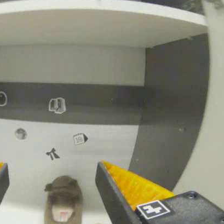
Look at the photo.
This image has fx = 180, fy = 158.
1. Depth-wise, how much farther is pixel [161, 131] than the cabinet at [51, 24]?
approx. 14.9 centimeters
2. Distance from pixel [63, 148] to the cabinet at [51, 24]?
approx. 39.1 centimeters
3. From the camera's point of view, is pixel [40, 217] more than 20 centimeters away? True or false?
true
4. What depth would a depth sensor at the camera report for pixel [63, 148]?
approx. 49.2 centimeters
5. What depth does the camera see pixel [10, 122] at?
approx. 43.6 centimeters
